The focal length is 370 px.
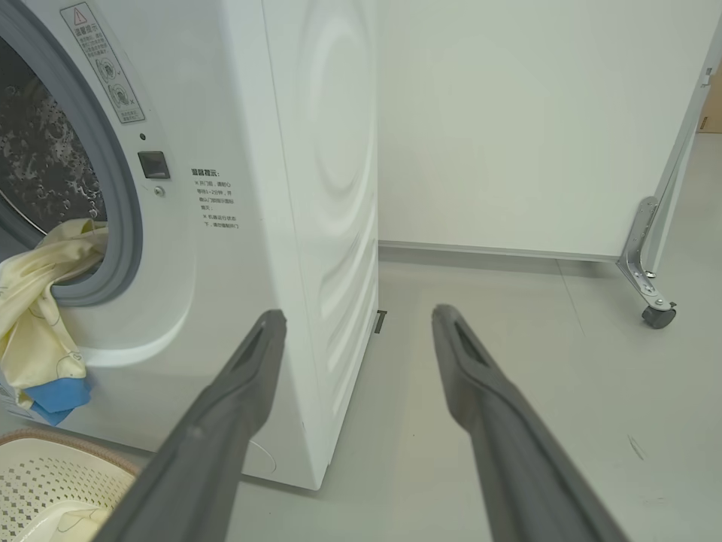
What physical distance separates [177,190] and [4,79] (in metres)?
0.35

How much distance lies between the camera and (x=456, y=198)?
84.1 centimetres

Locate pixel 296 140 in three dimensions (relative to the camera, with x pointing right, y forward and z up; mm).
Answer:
(-54, 314, 111)

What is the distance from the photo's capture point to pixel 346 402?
601 mm

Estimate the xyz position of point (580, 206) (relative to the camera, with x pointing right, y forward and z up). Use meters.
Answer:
(0.487, 0.811, 0.143)

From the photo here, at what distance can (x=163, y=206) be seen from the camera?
313mm

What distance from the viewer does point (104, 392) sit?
0.48 meters

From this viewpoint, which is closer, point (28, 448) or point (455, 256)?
point (28, 448)

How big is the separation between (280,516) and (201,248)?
404mm

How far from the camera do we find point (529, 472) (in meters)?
0.06

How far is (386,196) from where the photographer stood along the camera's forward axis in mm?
864

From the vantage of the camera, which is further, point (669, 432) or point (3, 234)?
point (669, 432)

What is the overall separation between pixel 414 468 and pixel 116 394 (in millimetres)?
420

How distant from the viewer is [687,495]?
48.6 cm

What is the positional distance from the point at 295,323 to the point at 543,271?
0.78 meters

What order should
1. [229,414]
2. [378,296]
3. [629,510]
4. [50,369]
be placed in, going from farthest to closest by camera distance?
1. [378,296]
2. [629,510]
3. [50,369]
4. [229,414]

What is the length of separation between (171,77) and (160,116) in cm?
2.9

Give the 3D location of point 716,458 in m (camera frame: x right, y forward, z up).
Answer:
(0.528, 0.524, -0.278)

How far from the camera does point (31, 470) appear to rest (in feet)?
1.56

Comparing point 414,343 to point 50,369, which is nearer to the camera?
point 50,369

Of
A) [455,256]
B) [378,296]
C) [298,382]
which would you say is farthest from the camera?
[455,256]

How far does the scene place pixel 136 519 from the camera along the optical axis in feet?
0.17

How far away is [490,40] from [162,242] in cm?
67.6
